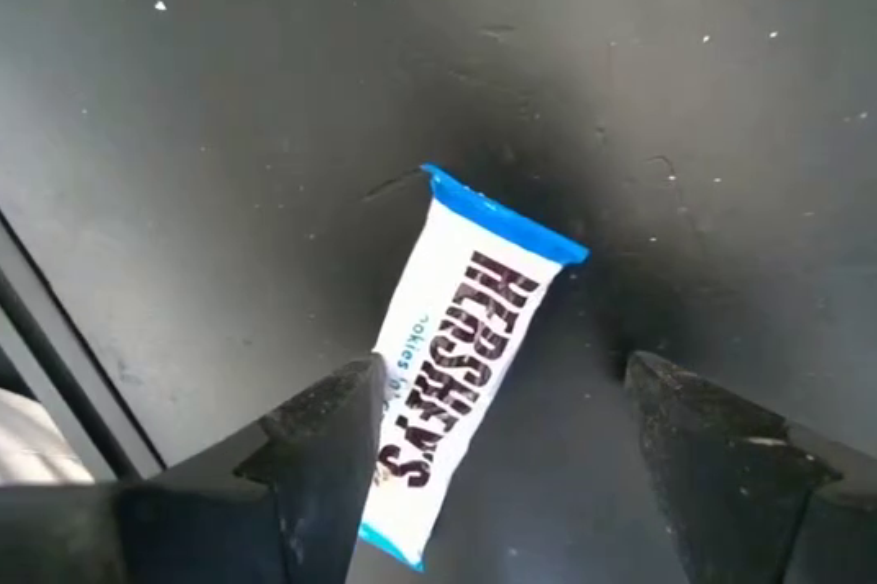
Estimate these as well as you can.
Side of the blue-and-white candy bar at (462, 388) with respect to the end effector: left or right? Left
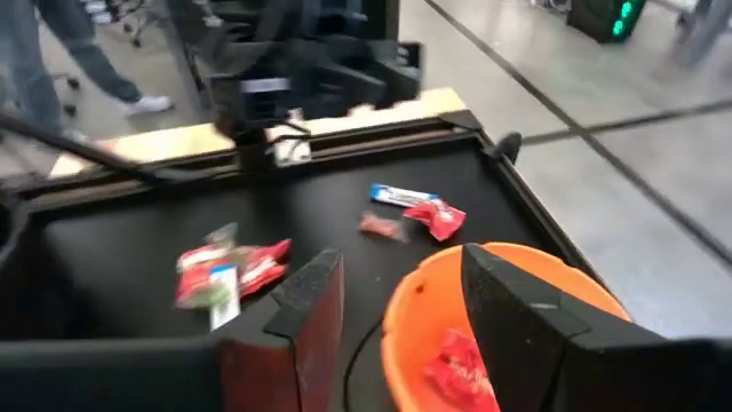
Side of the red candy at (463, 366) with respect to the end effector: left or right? Right
